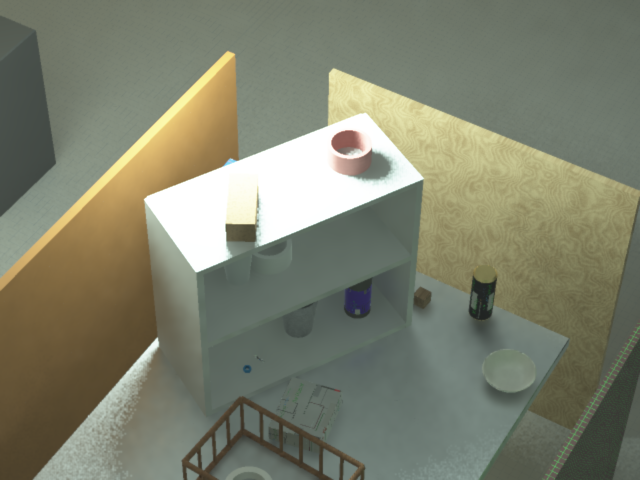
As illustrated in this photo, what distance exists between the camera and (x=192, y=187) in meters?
3.15

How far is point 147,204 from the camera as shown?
312.2 centimetres

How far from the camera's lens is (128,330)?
356.4 cm

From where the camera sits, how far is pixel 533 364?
3.40 m

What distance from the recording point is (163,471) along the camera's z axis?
10.606 feet

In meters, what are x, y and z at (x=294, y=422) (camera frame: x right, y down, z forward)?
(-0.053, 0.377, 3.269)

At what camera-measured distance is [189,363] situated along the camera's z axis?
3285 mm

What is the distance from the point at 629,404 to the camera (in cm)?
350.7

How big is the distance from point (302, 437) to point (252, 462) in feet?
0.48

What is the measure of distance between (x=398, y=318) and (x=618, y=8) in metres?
2.27

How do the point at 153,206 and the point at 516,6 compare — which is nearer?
the point at 153,206

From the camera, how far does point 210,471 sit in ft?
10.59

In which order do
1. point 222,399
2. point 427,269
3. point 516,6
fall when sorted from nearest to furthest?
point 222,399
point 427,269
point 516,6

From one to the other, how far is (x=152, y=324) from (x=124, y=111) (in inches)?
58.26

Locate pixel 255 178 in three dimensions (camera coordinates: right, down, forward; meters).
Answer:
(-0.127, -0.121, 3.102)

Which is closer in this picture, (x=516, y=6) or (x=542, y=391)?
(x=542, y=391)

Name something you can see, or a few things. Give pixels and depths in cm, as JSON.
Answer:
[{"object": "box", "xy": [242, 207], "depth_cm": 304.7}, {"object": "block", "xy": [422, 297], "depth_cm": 352.5}]

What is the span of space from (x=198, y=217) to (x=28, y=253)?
337 millimetres
